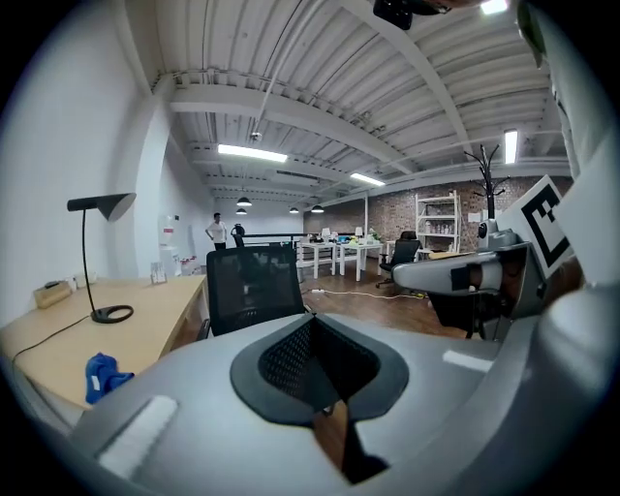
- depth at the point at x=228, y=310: 0.64m
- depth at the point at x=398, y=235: 4.32m
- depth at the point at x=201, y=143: 2.36m
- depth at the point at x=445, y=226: 2.77m
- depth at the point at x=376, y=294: 2.36m
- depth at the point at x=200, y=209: 3.73m
